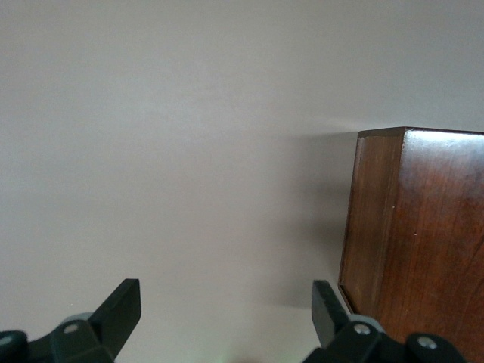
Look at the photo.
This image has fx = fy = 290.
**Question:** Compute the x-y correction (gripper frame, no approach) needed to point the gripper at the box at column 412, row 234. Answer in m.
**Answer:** right: 0.252 m, down: 0.032 m

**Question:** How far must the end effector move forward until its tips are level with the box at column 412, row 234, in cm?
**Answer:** 25.4 cm

